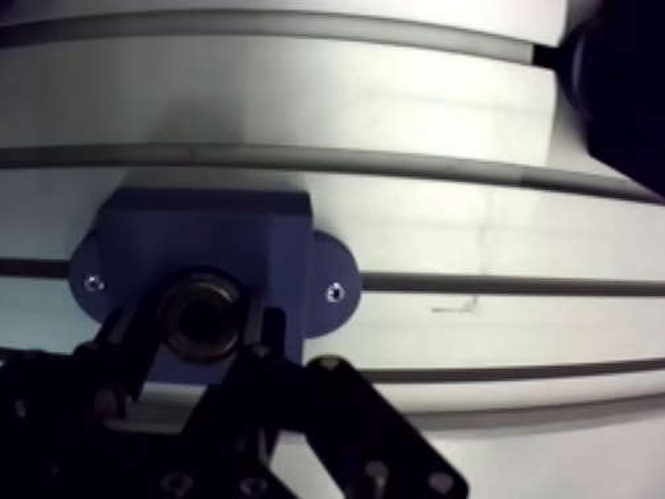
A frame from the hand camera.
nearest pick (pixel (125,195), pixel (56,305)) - pixel (125,195)
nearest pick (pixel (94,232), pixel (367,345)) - pixel (94,232)
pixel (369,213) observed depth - 19.8 cm
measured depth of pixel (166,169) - 18.4 cm
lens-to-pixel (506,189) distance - 19.9 cm
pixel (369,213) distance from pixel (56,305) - 14.3 cm
